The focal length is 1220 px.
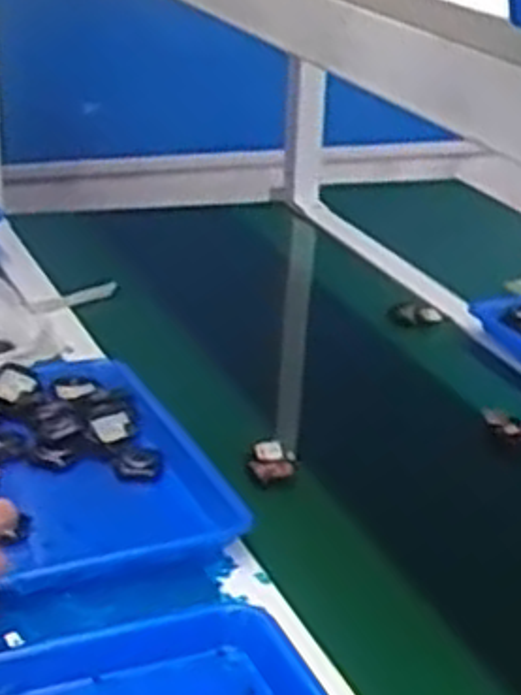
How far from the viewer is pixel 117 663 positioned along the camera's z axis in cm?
74.1

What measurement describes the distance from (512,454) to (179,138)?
1220mm

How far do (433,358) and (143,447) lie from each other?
382 mm

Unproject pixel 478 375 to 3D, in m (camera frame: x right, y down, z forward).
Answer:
(0.211, 0.027, 1.172)

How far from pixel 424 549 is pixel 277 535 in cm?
17.8

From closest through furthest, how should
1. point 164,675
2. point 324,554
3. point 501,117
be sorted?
1. point 501,117
2. point 164,675
3. point 324,554

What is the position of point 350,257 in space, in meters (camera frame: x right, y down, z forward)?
(0.121, -0.119, 1.640)

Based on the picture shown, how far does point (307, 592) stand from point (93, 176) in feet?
4.420

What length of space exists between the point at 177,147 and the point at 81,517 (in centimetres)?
133.4

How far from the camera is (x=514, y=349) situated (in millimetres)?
1193

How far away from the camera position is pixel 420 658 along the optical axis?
1011 millimetres

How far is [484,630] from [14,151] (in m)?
1.512

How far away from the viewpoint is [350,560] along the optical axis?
1003 millimetres

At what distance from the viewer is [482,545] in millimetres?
1077

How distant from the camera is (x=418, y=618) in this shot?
3.314ft

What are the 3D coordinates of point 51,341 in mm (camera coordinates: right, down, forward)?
(-201, -4, 1205)

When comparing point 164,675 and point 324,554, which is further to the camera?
point 324,554

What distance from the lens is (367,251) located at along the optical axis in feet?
5.317

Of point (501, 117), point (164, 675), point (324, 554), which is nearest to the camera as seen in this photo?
point (501, 117)

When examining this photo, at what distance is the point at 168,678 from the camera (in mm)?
741

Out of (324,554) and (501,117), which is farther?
(324,554)

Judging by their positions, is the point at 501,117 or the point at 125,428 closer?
the point at 501,117

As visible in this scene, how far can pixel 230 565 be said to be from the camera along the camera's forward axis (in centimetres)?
86.1
